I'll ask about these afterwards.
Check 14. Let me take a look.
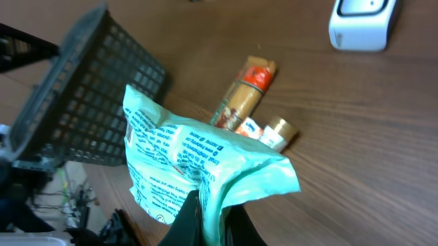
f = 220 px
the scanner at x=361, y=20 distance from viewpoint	359 millimeters.
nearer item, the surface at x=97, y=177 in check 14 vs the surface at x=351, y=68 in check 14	The surface at x=351, y=68 in check 14.
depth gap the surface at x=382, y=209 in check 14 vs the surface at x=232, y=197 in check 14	220 millimeters.
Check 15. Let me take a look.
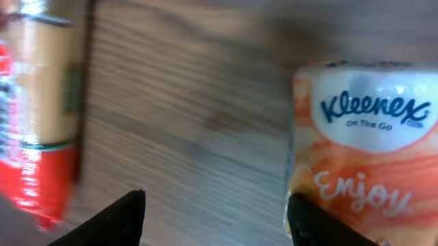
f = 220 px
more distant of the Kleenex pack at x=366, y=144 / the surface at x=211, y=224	The surface at x=211, y=224.
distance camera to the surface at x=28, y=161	140 millimeters.
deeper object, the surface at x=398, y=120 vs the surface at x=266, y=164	The surface at x=266, y=164.
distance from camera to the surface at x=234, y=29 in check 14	649 millimeters.
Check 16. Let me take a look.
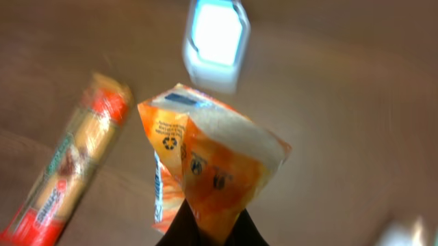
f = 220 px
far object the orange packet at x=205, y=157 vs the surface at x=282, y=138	The surface at x=282, y=138.
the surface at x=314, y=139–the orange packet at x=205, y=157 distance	364 millimeters.
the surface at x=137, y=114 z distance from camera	425 millimeters.
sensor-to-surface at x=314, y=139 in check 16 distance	388 millimeters.
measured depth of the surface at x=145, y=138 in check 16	414 millimeters.
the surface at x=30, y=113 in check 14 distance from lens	652 millimeters.
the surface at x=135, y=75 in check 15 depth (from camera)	136 millimeters.
